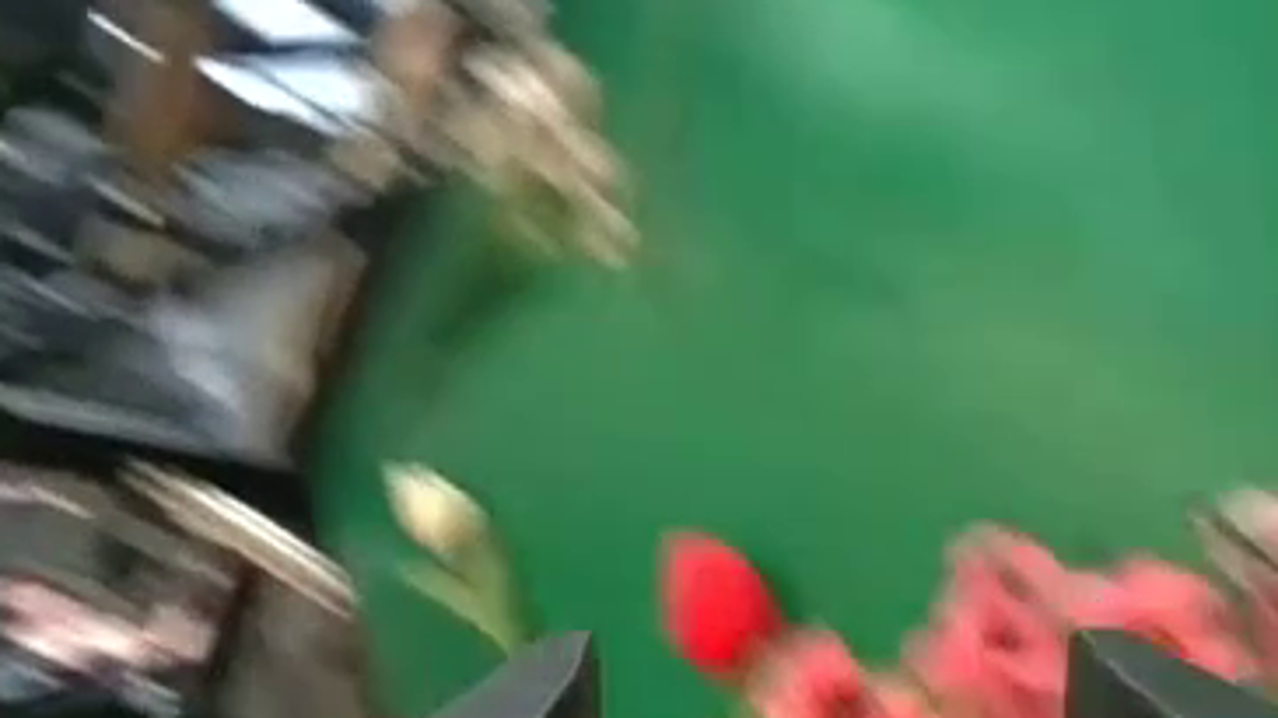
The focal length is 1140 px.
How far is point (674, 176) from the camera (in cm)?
43.2
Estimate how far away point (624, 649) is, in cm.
41.6
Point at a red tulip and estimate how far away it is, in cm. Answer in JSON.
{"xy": [726, 621], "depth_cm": 36.7}
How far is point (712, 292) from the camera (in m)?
0.405
